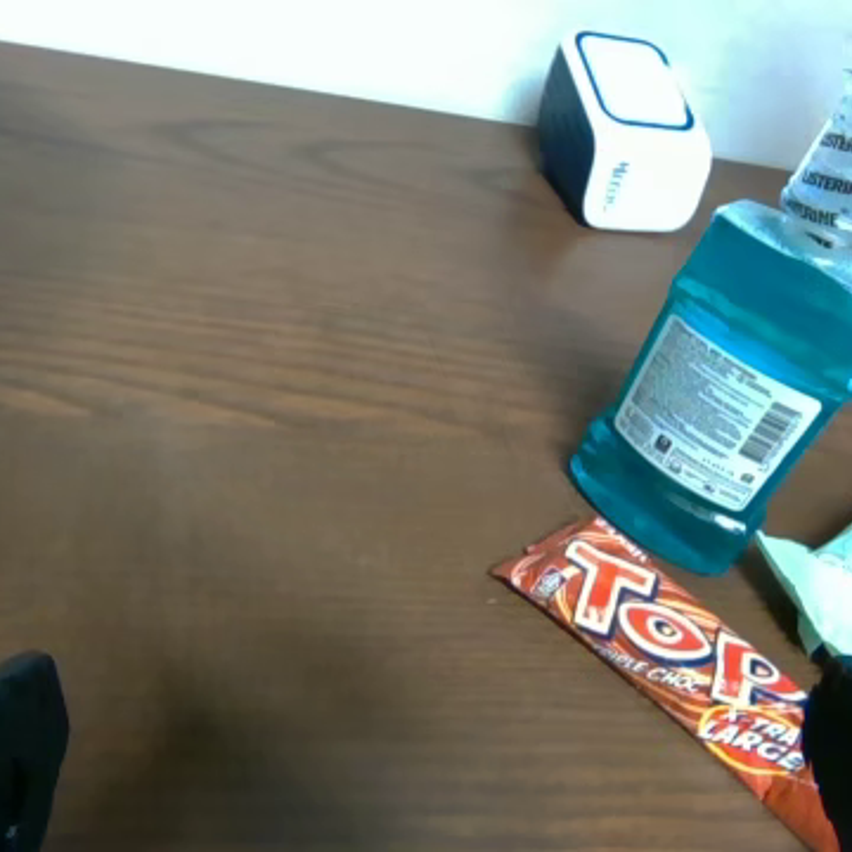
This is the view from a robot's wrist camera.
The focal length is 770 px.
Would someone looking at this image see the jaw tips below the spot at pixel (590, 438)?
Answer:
yes
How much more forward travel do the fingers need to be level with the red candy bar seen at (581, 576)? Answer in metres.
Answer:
0.151 metres
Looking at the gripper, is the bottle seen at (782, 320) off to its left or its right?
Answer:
right
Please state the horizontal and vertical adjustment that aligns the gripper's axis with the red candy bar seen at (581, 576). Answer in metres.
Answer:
right 0.053 metres / down 0.095 metres
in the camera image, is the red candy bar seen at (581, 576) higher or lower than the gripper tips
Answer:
higher
